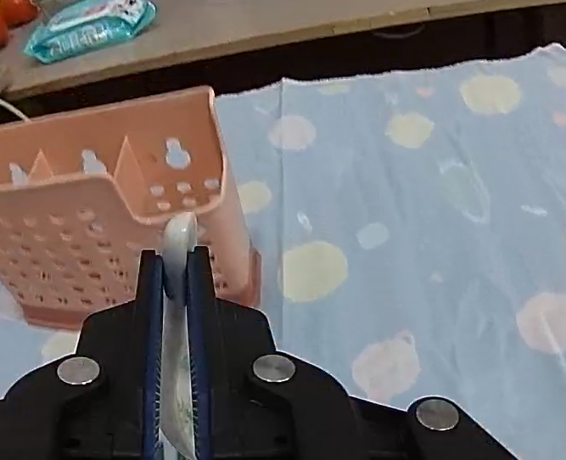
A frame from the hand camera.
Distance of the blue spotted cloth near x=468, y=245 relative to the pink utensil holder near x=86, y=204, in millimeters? 255 mm
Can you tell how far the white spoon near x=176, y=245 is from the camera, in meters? Around 0.124 m.
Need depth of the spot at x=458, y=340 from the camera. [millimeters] It's roughly 312 mm from the lens.
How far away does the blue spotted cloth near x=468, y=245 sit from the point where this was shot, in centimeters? It's about 35.8 cm away.
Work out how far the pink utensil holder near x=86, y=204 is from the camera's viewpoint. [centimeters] It's about 27.1 cm away.
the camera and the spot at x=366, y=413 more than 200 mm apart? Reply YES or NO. NO
